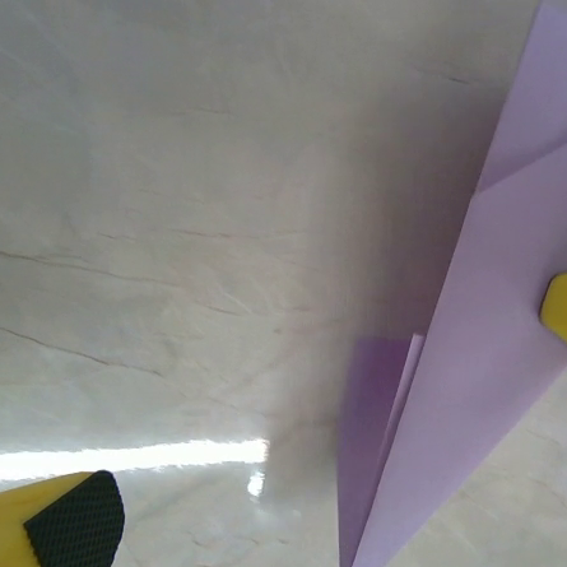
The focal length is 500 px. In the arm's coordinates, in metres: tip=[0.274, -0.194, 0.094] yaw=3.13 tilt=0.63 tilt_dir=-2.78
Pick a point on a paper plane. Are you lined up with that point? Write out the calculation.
Paper plane: at (495, 319)
Spot straight below the gripper: (220, 372)
Offset right in the picture ≈ 0.065 m
Offset up in the picture ≈ 0.018 m
Picture right, in the arm's axes = (cos(yaw), sin(yaw)) = (cos(3.13), sin(3.13)) = (-1.000, 0.012)
Picture up, in the arm's axes = (-sin(yaw), cos(yaw)) = (-0.012, -1.000)
Move = offset right × picture right + offset up × picture up = 0.065 × (-1.000, 0.012) + 0.018 × (-0.012, -1.000) = (-0.065, -0.017) m
Target = tip + move = (0.274, -0.194) + (-0.065, -0.017) = (0.209, -0.211) m
Distance to move = √((-0.065)² + (-0.017)²) = 0.067 m
Lined up (within 0.02 m)? 0.067 ≥ 0.02, so no
